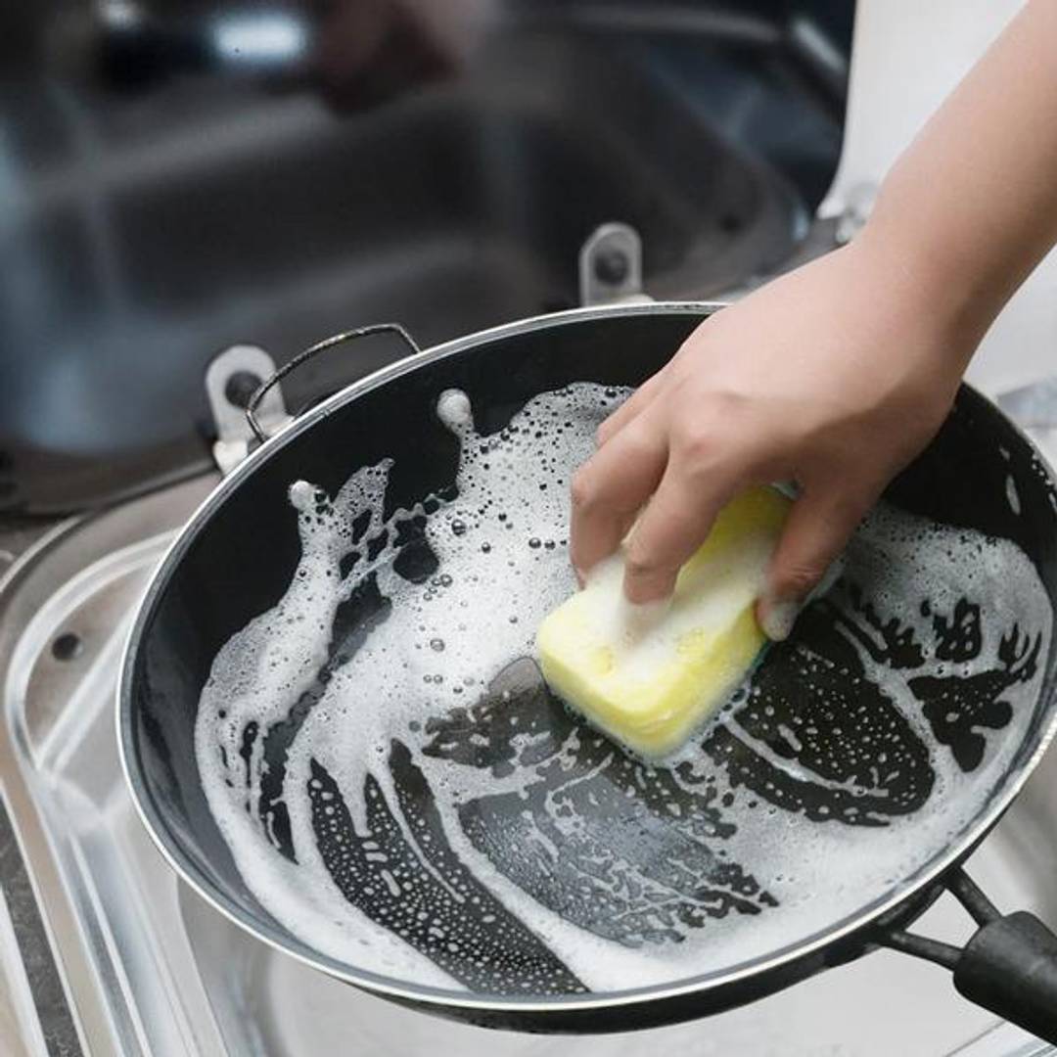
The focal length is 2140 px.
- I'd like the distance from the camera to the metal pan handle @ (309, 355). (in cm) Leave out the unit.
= 72.2
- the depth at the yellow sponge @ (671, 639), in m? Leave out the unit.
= 0.702
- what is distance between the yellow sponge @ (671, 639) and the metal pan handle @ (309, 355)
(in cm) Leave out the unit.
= 15.5
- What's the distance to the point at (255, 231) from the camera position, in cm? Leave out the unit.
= 80.8
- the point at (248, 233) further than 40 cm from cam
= yep
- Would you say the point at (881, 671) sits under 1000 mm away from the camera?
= yep
